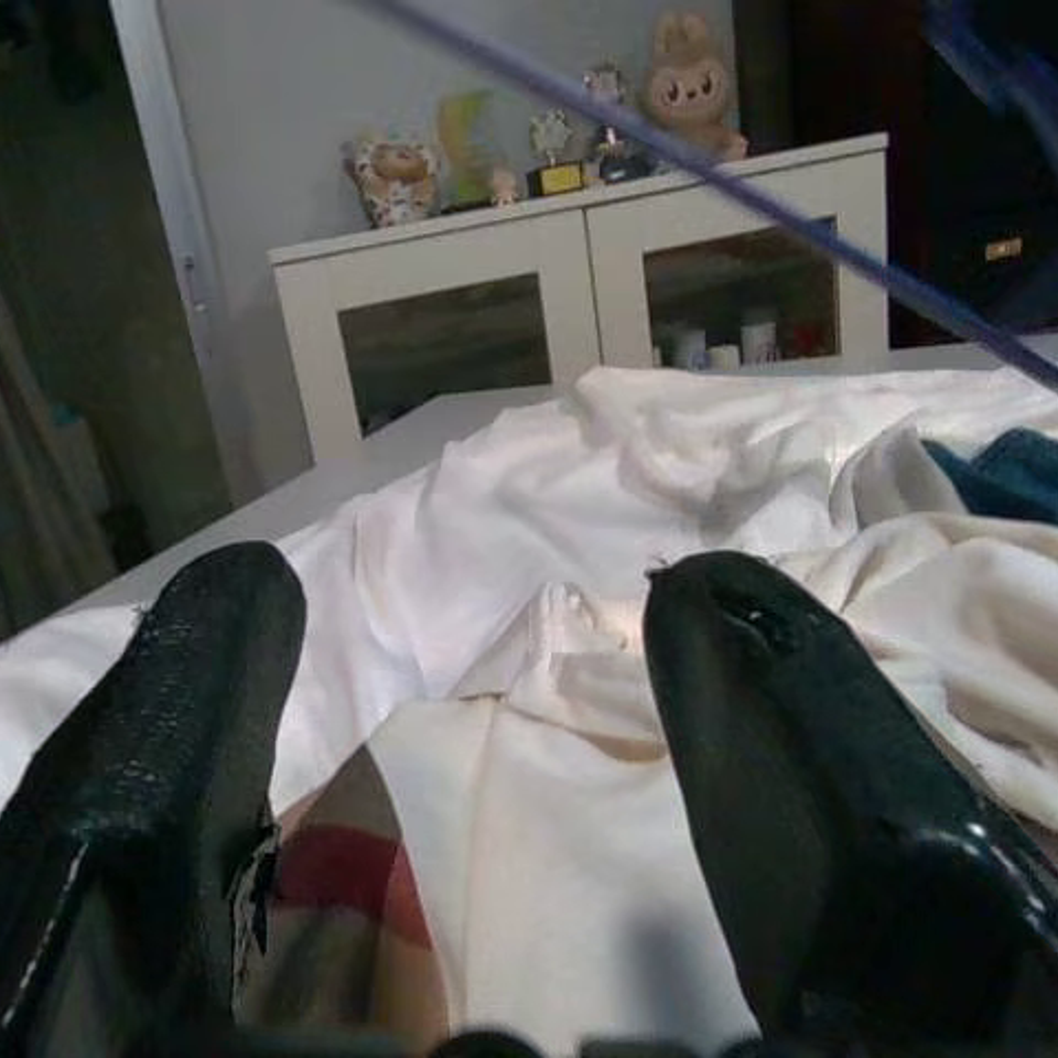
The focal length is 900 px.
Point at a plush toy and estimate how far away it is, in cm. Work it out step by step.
Pixel: (688, 82)
Edge pixels: (645, 102), (730, 79)
Span in the image = sqrt((730 - 645)^2 + (102 - 79)^2) = 88 px
Physical span ≈ 12.2 cm
Depth = focal length * physical span / span in the image = 900 * 12.2 / 88 = 124.8 cm
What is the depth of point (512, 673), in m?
0.234
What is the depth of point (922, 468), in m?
0.372
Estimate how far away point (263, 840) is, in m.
0.079
